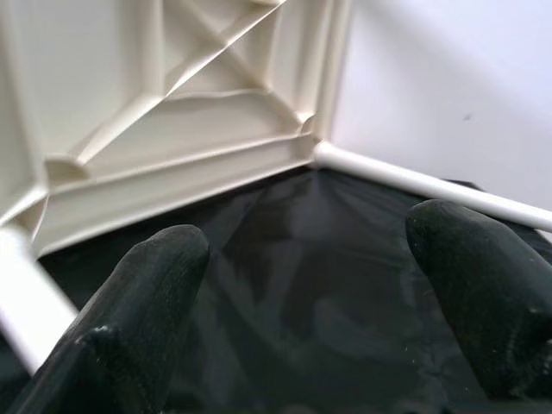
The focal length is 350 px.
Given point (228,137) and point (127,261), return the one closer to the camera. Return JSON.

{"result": "point (127,261)"}

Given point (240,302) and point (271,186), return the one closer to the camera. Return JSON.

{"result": "point (240,302)"}

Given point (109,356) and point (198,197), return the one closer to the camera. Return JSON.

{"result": "point (109,356)"}

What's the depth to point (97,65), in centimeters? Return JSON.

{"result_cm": 27.9}

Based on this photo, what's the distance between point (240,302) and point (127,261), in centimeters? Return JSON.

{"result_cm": 20.6}

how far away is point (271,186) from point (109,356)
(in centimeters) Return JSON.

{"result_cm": 42.2}

